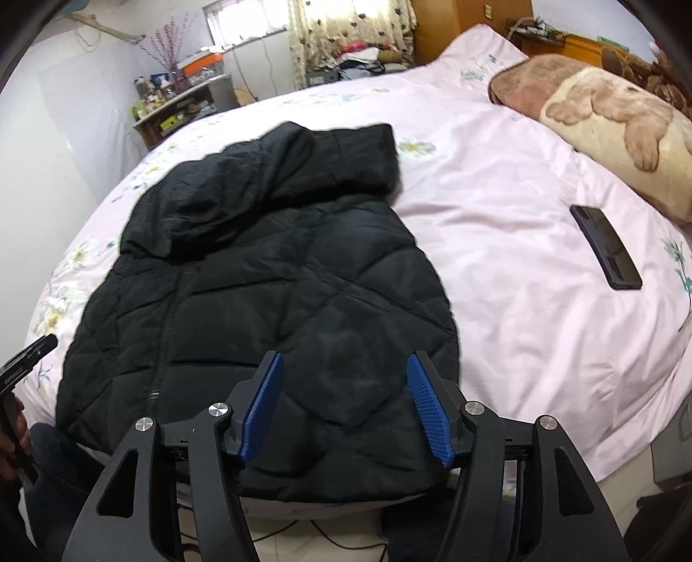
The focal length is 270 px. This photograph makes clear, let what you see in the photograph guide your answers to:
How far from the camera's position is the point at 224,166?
304 mm

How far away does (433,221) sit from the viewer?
0.953 ft

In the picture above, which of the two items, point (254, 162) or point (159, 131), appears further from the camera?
point (159, 131)

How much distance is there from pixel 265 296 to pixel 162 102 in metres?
2.167

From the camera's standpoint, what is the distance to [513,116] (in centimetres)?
45.9

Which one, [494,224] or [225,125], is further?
[225,125]

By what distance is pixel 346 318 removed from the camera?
0.605 feet

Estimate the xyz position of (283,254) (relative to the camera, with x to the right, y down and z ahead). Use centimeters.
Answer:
(-5.7, -3.4, 24.7)

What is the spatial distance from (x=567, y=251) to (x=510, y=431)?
0.897 feet

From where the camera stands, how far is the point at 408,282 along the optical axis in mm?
191

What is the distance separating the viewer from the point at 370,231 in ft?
0.793

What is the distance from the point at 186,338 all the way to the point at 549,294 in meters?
0.335

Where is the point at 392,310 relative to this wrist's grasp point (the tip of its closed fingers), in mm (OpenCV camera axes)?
(32, -23, 49)

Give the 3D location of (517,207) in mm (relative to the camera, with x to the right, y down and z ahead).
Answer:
(226, -108, 280)

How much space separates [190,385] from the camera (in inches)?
6.88

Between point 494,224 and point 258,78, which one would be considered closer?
point 494,224

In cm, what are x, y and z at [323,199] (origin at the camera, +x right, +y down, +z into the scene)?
(-2.5, -11.1, 31.0)

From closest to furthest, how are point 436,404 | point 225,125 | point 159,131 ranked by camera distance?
point 436,404, point 225,125, point 159,131

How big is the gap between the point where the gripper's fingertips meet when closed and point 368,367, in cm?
3.2

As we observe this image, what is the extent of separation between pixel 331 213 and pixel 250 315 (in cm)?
14.5

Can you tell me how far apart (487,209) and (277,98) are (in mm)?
1138

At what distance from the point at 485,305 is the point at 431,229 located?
11.6 cm

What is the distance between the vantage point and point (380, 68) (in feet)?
4.158

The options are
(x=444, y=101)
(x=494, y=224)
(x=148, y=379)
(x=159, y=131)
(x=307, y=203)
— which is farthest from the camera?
(x=159, y=131)

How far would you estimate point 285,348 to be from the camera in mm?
185

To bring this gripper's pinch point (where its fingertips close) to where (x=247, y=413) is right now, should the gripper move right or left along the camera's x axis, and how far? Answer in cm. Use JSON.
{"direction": "left", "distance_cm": 3.1}

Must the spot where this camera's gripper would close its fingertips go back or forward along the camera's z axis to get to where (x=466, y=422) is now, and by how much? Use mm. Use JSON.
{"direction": "back", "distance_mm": 60}
